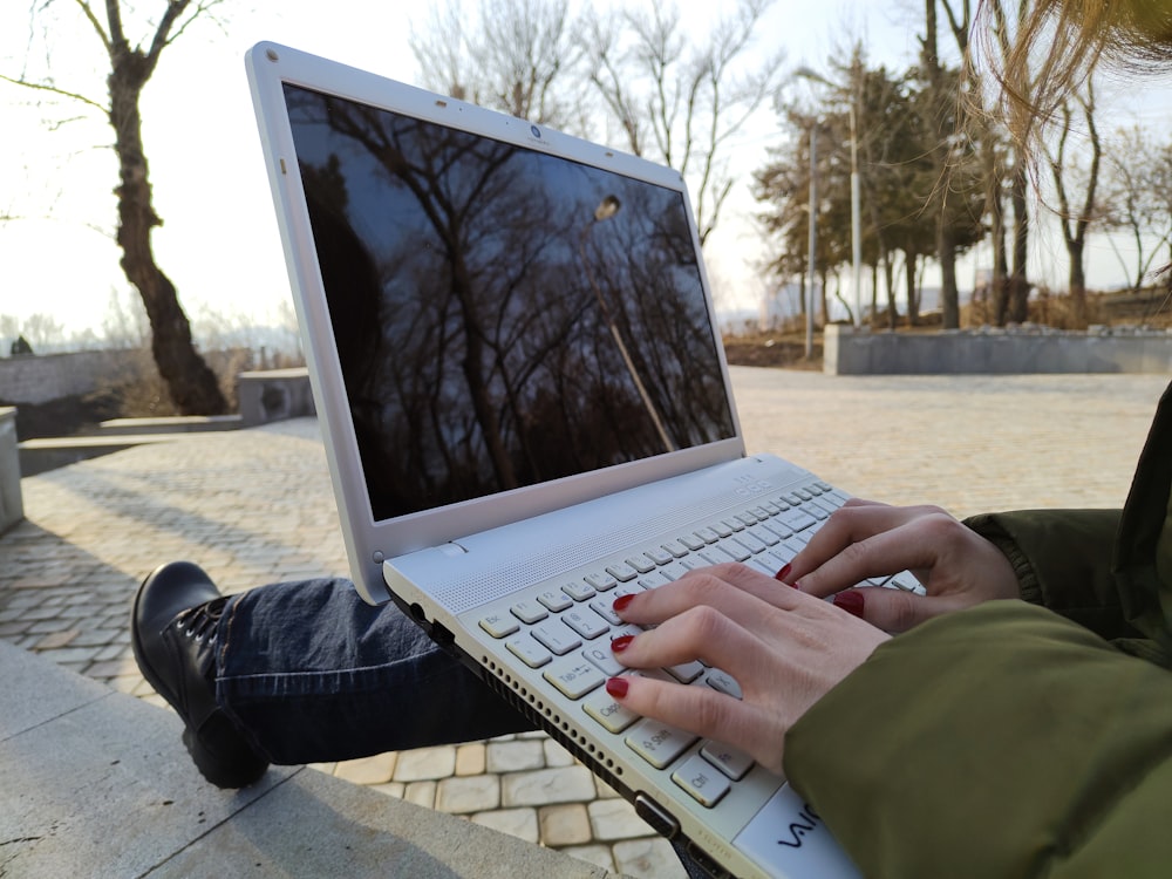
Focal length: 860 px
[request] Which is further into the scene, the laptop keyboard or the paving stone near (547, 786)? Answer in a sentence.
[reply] Of the laptop keyboard and the paving stone near (547, 786), the more remote from the camera is the paving stone.
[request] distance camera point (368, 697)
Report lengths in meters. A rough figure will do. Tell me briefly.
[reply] The camera depth at point (368, 697) is 0.64 metres.
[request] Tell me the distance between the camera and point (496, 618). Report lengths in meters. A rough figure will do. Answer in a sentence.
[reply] Seen from the camera, point (496, 618) lies at a depth of 0.48 metres.
